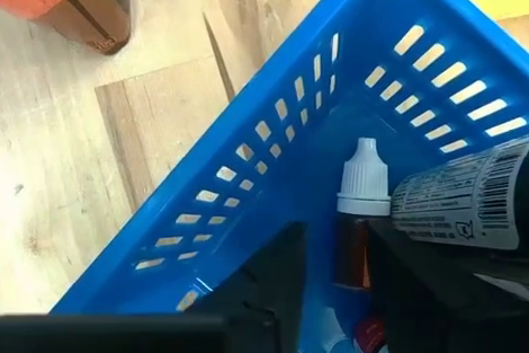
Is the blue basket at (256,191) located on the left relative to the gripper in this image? Yes
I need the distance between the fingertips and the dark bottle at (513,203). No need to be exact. 5 cm
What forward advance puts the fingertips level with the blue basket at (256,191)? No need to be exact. 2 cm
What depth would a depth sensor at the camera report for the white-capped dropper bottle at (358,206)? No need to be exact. 11 cm
